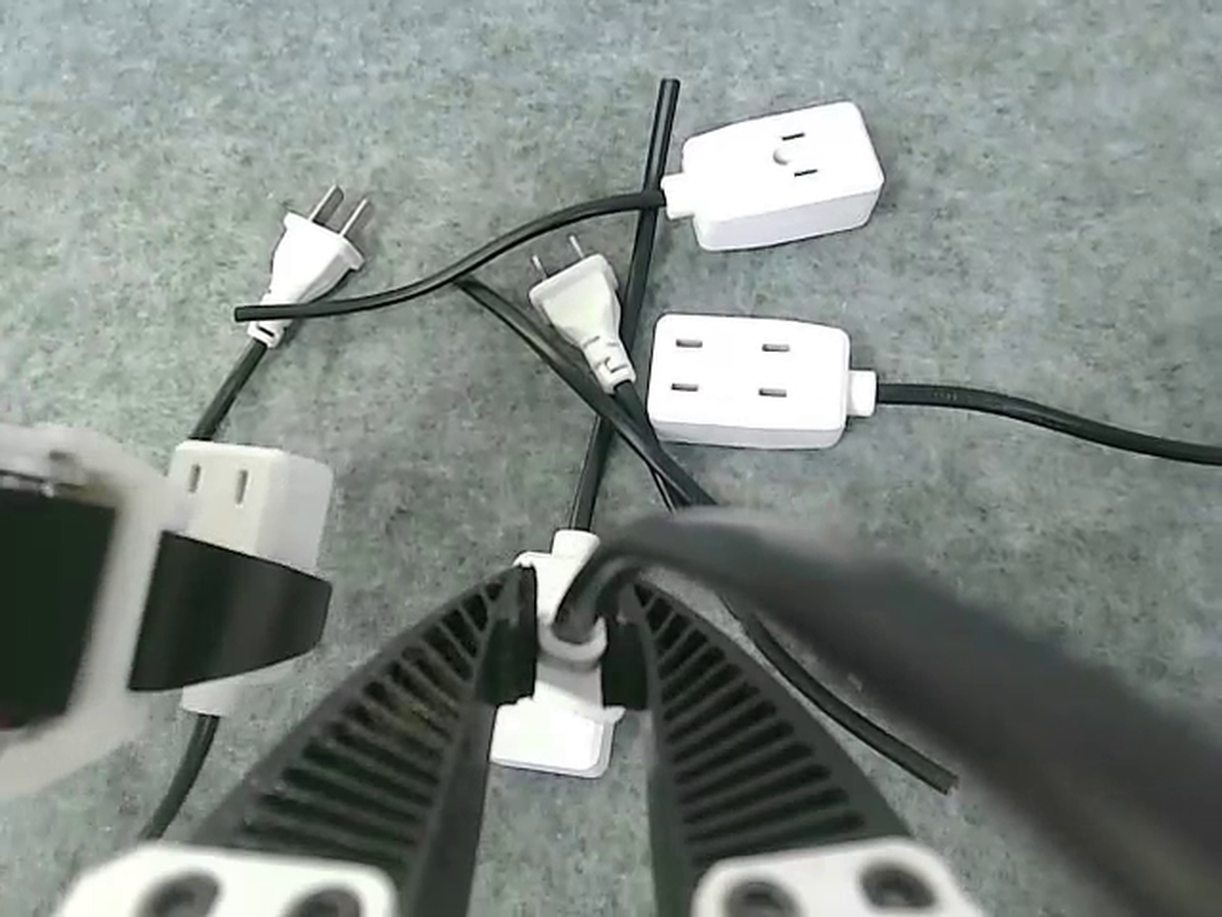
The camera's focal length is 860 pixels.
<question>In this image, is the white plug located at 774,180 narrower than 2cm? (yes/no)</question>
<answer>No.</answer>
<question>real length of the white plug located at 774,180?</question>
<answer>I'd say 5.6cm.</answer>
<question>the depth at the white plug located at 774,180?</question>
<answer>Looks like 23.1cm.</answer>
